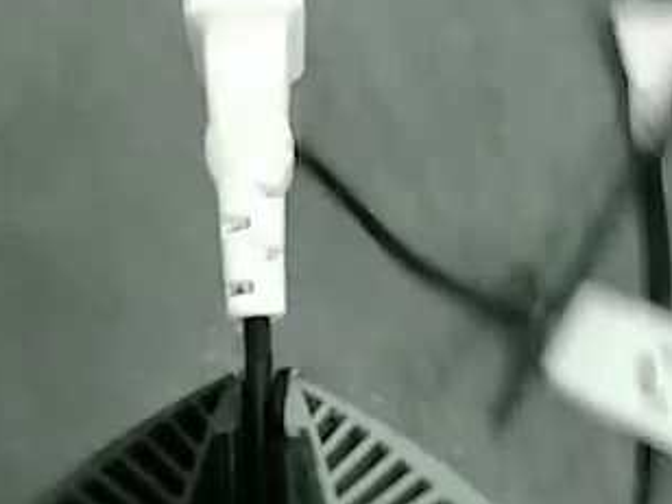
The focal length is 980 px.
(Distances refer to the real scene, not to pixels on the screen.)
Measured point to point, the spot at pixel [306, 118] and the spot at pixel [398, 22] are 5 centimeters apart.
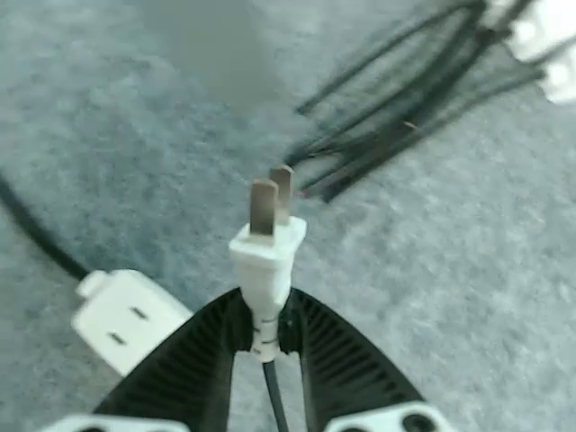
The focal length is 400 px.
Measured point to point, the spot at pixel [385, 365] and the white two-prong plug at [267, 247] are 4 centimeters apart.
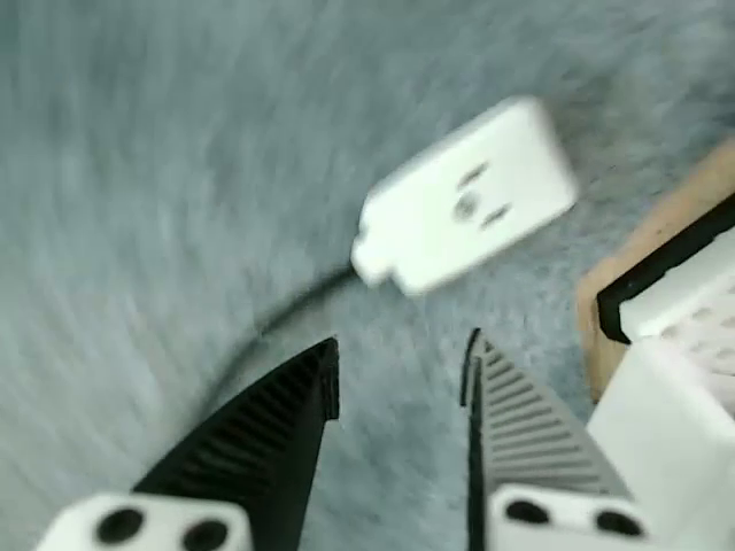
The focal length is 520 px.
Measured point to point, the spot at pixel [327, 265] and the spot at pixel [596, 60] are 9 centimeters apart.
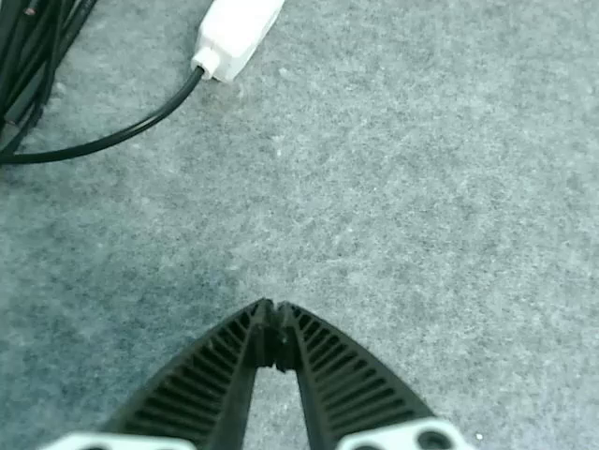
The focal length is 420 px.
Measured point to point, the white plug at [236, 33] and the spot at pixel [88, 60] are 6 centimeters apart.
